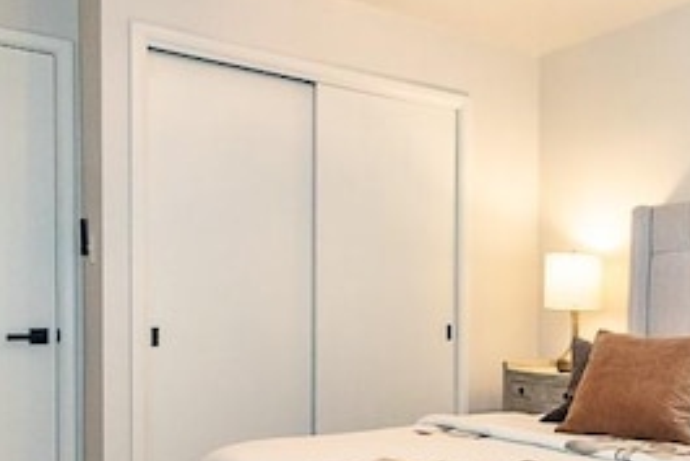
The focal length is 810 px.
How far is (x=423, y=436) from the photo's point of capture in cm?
242

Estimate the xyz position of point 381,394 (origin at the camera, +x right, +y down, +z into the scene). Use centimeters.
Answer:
(18, 77, 379)

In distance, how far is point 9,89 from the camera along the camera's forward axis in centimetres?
355

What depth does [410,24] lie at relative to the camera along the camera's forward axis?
3945mm

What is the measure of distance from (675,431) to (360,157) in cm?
211

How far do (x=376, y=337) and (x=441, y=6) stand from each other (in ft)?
4.96

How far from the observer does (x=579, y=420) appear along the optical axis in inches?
93.3

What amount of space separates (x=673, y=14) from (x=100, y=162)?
7.92 feet

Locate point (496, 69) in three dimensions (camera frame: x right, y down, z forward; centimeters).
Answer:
(78, -82, 420)

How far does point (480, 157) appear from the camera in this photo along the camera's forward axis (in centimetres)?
412

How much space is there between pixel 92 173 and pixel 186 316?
2.05ft

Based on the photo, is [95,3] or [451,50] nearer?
[95,3]

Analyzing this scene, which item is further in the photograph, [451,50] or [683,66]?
[451,50]

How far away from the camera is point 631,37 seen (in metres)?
3.72

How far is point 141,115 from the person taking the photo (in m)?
3.34

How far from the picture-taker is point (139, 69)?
3333mm

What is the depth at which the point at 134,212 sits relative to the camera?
10.8 ft

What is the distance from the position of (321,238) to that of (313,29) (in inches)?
34.8

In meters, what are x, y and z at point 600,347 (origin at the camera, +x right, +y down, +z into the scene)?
(0.83, 0.38, 2.54)

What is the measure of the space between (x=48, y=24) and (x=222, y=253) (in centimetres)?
110

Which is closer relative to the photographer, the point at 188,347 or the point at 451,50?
the point at 188,347
